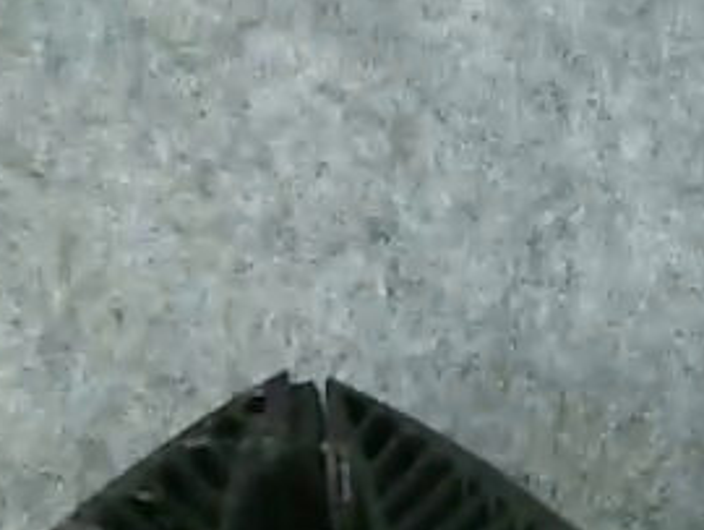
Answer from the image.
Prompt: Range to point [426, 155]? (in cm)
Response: 16.9 centimetres.

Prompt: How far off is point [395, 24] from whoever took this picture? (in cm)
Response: 17.5 centimetres.

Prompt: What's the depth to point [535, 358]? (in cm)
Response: 16.2 centimetres.

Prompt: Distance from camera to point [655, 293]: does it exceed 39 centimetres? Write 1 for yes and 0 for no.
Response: 0

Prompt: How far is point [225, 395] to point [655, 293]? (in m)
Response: 0.062 metres.

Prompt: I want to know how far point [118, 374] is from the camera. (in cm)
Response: 15.8 centimetres.

